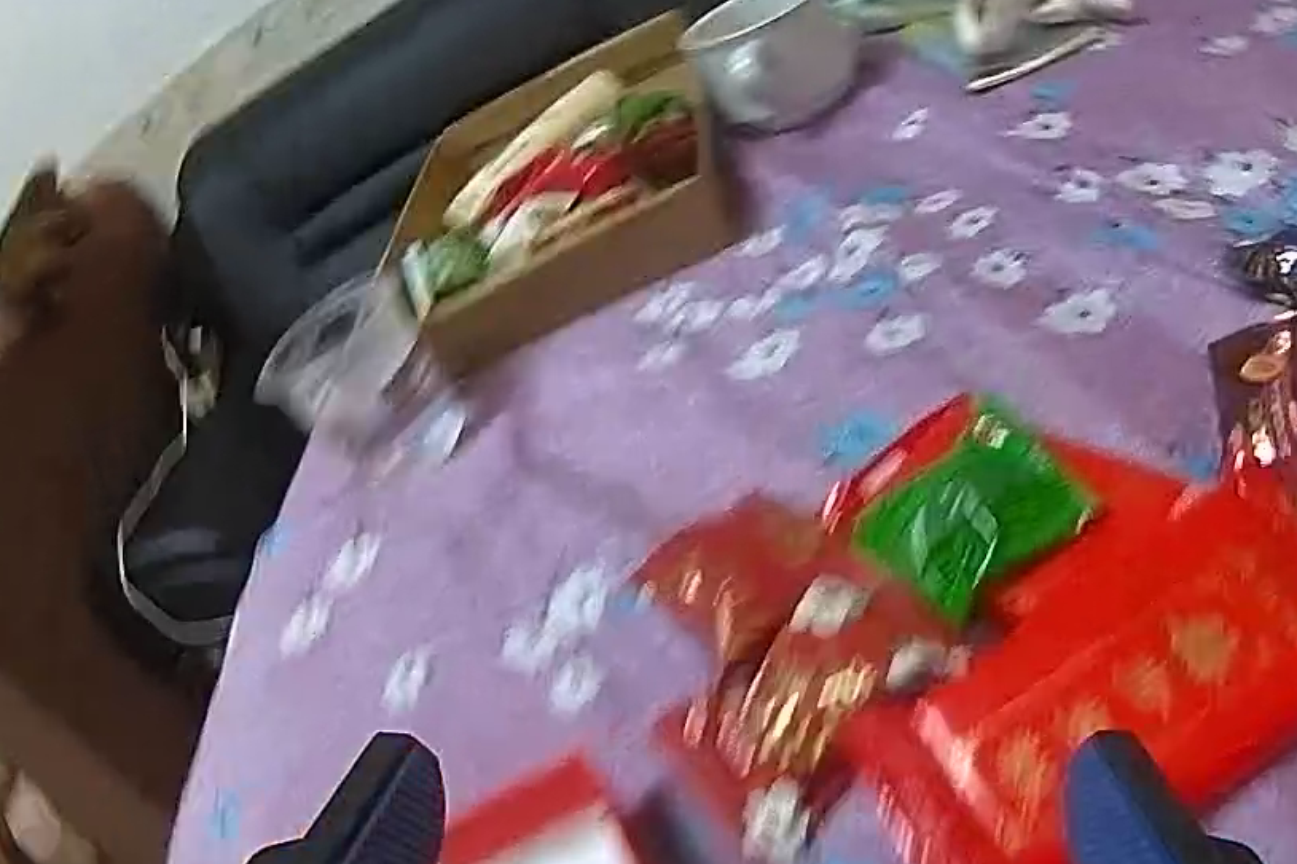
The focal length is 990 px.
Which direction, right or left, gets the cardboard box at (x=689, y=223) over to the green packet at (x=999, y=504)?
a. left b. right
b
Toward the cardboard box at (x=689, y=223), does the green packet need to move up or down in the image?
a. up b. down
a
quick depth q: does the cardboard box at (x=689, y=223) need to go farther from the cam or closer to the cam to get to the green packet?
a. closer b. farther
a
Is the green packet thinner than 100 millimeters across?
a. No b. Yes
b
